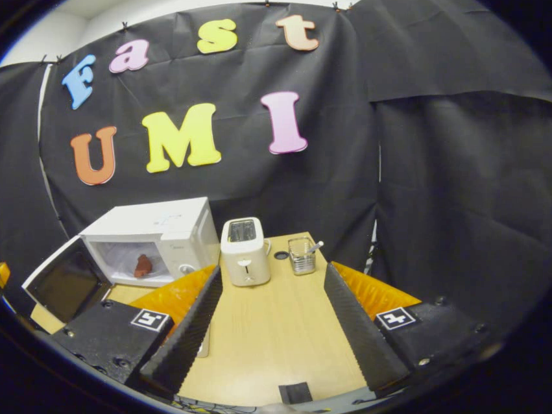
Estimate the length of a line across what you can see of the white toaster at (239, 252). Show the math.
True size ~ 12.8 cm
Edges: (221, 255), (266, 248)
Size in the image = sqrt((266 - 221)**2 + (255 - 248)**2) = 46 px
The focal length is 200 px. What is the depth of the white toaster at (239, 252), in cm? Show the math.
Depth = focal length * true size / size in the image = 200 * 12.8 / 46 = 55.7 cm
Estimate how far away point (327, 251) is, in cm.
101.5
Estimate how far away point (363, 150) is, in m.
0.87
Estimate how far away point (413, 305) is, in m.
0.07
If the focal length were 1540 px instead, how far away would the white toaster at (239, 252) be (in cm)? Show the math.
Depth = focal length * true size / size in the image = 1540 * 12.8 / 46 = 428.5 cm
